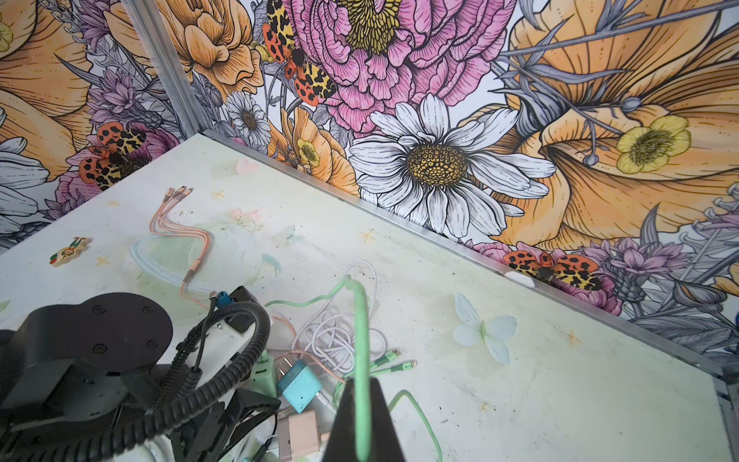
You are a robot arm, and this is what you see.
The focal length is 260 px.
Q: Compare the depth of the surface at (345,108) and the surface at (567,443); which is closer to the camera?
A. the surface at (567,443) B. the surface at (345,108)
A: A.
Q: Compare the depth of the surface at (615,401) and the surface at (57,57); which is closer to the camera?
A. the surface at (615,401) B. the surface at (57,57)
A: A.
Q: Compare the depth of the surface at (607,57) and the surface at (589,189); which is closer to the camera?
A. the surface at (589,189) B. the surface at (607,57)
A: B.
